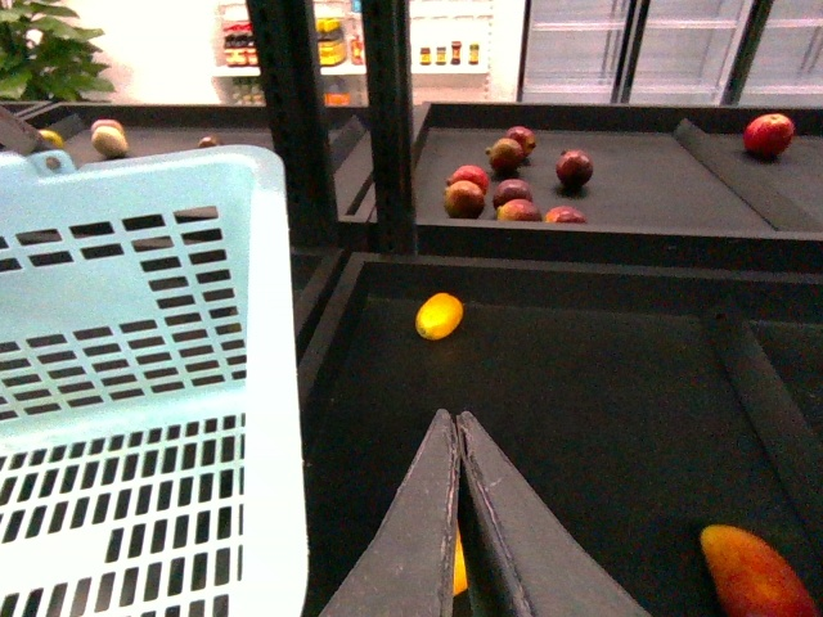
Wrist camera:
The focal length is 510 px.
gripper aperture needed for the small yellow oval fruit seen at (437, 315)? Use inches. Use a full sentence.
The small yellow oval fruit seen at (437, 315) is approximately 3.3 in in width.
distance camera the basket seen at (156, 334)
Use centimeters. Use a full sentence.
The camera is separated from the basket seen at (156, 334) by 35.9 cm.
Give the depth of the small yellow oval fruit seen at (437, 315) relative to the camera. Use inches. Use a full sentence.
In this image, the depth of the small yellow oval fruit seen at (437, 315) is roughly 29.6 in.
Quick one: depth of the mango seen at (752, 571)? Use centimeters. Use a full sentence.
The mango seen at (752, 571) appears at a camera distance of 43.2 cm.
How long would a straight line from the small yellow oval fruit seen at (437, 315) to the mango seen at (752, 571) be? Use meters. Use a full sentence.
The mango seen at (752, 571) lies at a distance from the small yellow oval fruit seen at (437, 315) of about 0.462 m.
